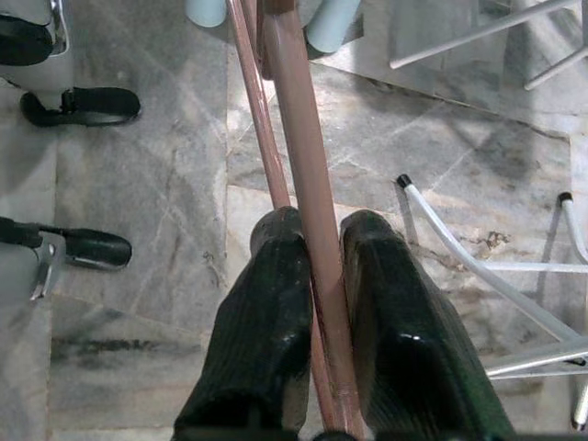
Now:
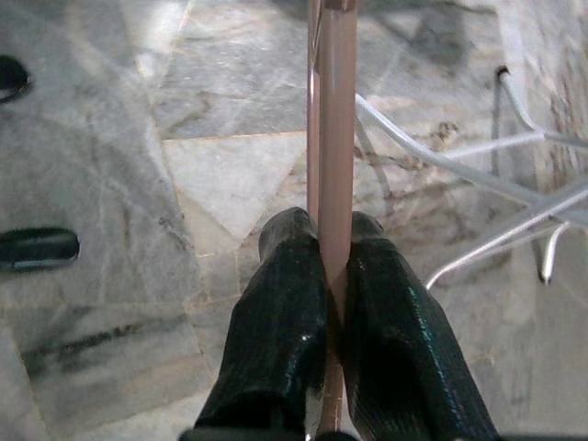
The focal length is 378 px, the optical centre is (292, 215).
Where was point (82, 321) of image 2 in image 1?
[110, 324]
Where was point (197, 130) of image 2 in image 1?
[260, 183]
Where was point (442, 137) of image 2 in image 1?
[490, 245]
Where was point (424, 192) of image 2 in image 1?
[460, 294]
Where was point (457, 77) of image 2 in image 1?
[516, 192]
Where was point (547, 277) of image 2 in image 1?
[580, 424]
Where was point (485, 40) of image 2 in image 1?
[553, 164]
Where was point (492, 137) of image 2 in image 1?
[543, 258]
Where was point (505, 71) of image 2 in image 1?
[569, 197]
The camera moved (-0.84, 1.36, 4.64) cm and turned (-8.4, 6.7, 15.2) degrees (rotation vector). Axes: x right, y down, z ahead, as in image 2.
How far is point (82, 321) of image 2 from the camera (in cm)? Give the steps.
Same point in image 1: (110, 324)
Lens distortion: small
Without the rotation = (110, 324) rotated by (8.4, -6.7, -15.2) degrees = (91, 321)
Disparity in x = 91 − 82 = 9 px, too small to triangulate
Estimated depth ≈ 67.1 cm
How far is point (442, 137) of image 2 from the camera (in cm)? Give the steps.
Same point in image 1: (490, 245)
Lens distortion: small
Without the rotation = (490, 245) rotated by (8.4, -6.7, -15.2) degrees = (432, 145)
Disparity in x = 432 − 442 = -10 px
Pixels from centre = 432 − 292 = 140 px
Depth = (focal length × move right − pixels from centre × move ahead) / disparity = (378 × (-0.84) − 140 × 4.64) / (-10) = (-317.52 − 649.6) / (-10) = -967.12 / (-10) = 96.7 cm
